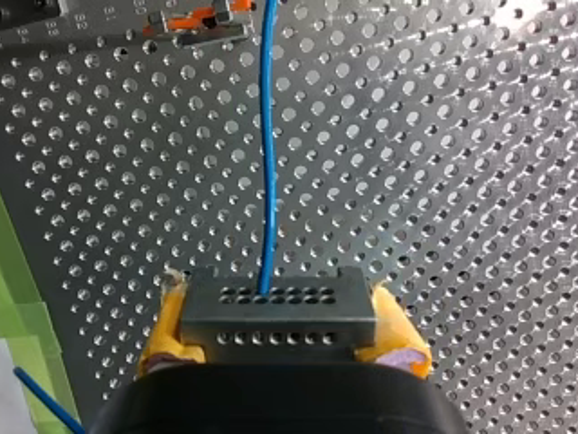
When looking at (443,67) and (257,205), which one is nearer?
(443,67)

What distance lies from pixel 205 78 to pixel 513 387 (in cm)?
32.8

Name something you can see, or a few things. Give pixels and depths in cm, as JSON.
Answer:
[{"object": "orange-and-metal fitting", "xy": [194, 22], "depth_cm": 20.1}]

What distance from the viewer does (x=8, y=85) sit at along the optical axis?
1.188ft

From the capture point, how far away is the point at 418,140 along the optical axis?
0.371 meters

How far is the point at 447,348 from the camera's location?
16.47 inches

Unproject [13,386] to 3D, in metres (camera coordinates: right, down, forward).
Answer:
(-0.225, 0.138, 0.434)

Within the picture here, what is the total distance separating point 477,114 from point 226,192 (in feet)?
0.577

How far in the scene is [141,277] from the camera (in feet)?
1.323

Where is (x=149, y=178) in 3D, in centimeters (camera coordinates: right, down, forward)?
(-9.9, -2.7, 38.0)

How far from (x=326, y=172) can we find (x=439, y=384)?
0.191 m

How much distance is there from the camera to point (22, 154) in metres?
0.376

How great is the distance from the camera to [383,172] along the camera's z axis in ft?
1.239

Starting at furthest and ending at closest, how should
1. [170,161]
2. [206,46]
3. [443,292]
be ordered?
[443,292] > [170,161] > [206,46]

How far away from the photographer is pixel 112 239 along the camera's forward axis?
39.4 centimetres

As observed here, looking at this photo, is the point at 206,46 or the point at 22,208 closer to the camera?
the point at 206,46

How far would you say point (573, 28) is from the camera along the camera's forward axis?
0.349 m

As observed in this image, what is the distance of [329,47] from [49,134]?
199 millimetres
